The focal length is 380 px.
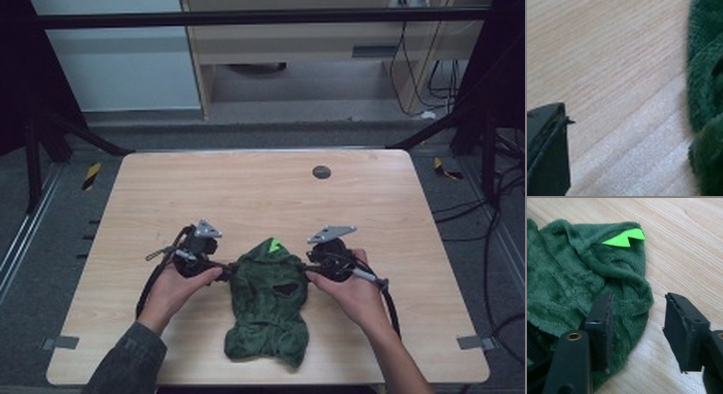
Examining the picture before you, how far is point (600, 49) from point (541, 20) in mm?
30

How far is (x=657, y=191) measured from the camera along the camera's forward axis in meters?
0.137

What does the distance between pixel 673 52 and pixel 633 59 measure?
17mm

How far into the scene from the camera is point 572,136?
0.480 ft

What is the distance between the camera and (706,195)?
0.133 meters

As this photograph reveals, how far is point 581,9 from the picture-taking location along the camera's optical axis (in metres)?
0.170

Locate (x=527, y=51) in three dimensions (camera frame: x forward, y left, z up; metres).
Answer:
(0.162, 0.041, 0.020)

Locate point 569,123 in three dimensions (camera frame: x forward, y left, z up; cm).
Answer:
(14.6, 2.1, -1.0)

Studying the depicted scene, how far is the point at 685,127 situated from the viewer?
0.482 feet

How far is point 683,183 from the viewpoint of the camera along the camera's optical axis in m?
0.138

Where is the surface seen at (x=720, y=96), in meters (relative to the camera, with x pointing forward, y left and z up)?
(0.144, -0.037, 0.001)

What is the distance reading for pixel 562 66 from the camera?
0.520ft

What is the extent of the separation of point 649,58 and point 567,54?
34 millimetres

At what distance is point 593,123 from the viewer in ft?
0.486

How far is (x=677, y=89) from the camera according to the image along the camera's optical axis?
0.504 ft

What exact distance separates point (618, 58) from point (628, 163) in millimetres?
46
